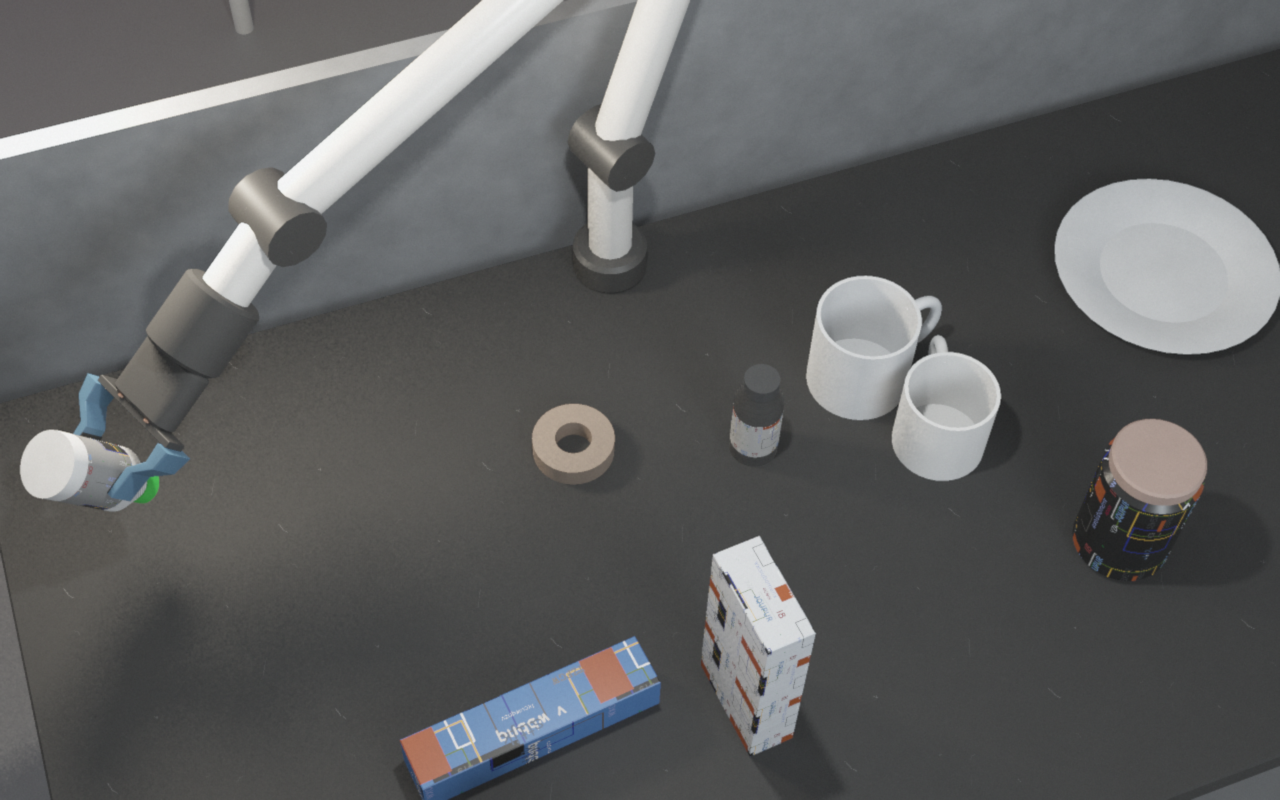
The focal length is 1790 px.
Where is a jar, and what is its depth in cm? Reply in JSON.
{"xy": [1140, 499], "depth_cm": 139.6}
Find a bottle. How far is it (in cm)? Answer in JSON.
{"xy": [79, 471], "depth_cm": 132.9}
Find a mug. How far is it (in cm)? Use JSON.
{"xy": [865, 331], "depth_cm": 161.6}
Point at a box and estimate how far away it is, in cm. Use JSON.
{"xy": [755, 645], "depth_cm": 127.3}
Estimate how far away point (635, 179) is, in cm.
154.5
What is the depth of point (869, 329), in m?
1.612
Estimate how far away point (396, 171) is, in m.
1.544
